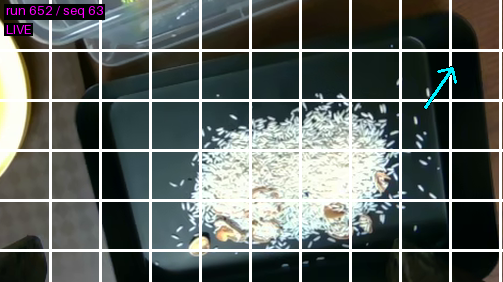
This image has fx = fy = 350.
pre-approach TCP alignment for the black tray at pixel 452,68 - 16 centimetres to the right, then 2 centimetres up
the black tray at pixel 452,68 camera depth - 24 centimetres
